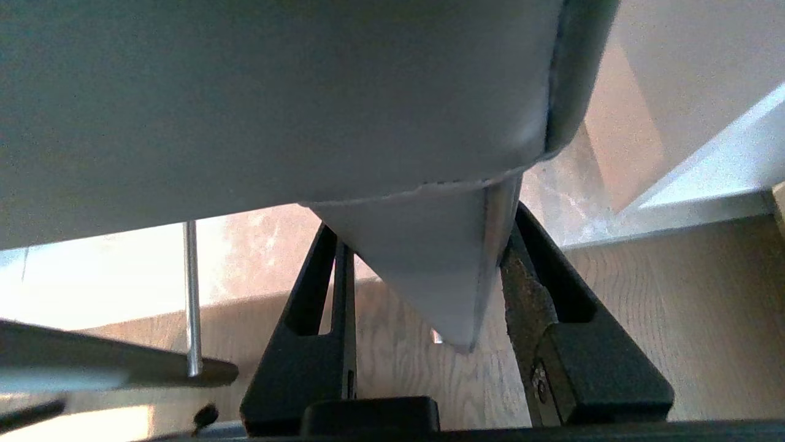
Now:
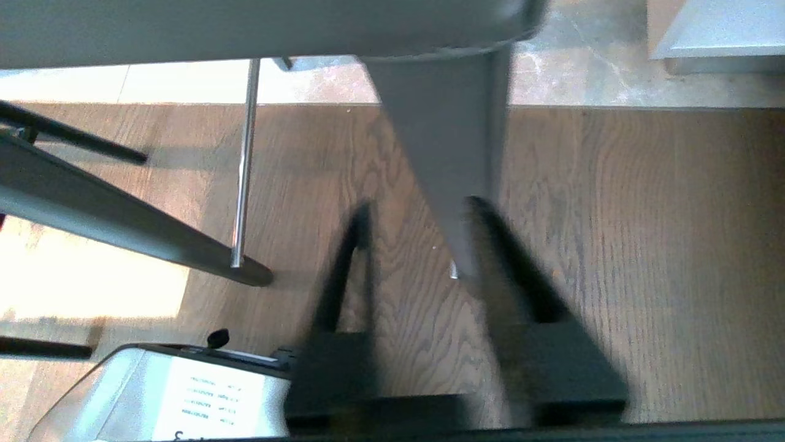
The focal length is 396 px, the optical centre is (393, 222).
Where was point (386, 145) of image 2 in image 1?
hidden
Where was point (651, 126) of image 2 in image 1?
[626, 259]
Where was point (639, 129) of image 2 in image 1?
[615, 265]
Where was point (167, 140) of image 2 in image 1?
hidden
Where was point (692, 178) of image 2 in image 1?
[684, 312]
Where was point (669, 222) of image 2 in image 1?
[677, 368]
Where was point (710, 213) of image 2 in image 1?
[714, 350]
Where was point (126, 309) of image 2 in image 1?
out of view
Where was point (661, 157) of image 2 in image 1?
[646, 293]
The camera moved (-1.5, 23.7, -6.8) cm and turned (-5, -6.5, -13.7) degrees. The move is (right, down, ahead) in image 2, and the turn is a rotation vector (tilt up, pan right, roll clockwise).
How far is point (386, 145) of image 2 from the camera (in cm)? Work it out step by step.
Match in image 1: hidden, so can't triangulate
Estimated depth ≈ 67.6 cm
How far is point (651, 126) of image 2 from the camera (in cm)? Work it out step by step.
Match in image 1: (626, 259)
Lens distortion: small
With the camera's turn undone = (626, 259) rotated by (5, 6.5, 13.7) degrees = (675, 289)
Parallax in y = 289 - 126 = 163 px
Pixels from centre = 289 - 222 = 67 px
Depth = (focal length · move down - pixels from centre · move ahead) / parallax = (396 · 23.7 - 67 · (-6.8)) / 163 = (9385.2 - (-455.6)) / 163 = 9840.8 / 163 = 60.4 cm
